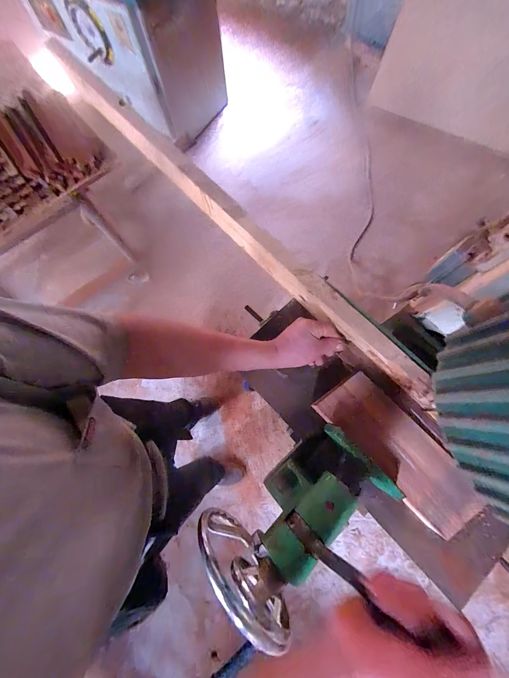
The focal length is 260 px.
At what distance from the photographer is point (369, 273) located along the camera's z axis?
149.5 centimetres

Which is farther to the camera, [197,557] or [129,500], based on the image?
[197,557]

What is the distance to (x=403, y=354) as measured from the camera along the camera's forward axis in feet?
1.32

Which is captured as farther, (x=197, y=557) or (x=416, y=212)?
(x=416, y=212)

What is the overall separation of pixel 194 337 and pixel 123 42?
1428 mm

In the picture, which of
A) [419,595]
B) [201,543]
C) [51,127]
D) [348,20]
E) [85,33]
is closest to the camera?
[419,595]

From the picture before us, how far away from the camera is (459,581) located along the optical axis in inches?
15.32

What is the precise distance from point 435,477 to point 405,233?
6.604 ft

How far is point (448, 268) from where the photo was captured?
46.1cm

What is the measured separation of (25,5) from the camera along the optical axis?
1.21 m

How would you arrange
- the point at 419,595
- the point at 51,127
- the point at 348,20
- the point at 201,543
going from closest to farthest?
1. the point at 419,595
2. the point at 201,543
3. the point at 51,127
4. the point at 348,20

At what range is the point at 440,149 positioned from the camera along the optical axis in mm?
1646

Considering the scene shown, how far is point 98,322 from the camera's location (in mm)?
292

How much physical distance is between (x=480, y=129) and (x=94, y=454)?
7.843 feet

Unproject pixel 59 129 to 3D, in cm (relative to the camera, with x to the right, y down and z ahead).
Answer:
(-65.5, -70.3, 86.3)

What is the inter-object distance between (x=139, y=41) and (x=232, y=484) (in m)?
1.79

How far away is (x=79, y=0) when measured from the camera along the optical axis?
1039mm

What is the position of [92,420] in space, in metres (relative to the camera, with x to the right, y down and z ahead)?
(-0.168, 0.084, 0.266)

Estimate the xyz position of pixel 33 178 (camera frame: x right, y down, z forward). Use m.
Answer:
(-0.600, -0.437, 0.699)

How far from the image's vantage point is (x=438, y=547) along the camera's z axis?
0.41 m

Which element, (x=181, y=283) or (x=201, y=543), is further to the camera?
(x=181, y=283)

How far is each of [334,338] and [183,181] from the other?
1.420 feet

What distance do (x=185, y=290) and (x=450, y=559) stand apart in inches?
62.44
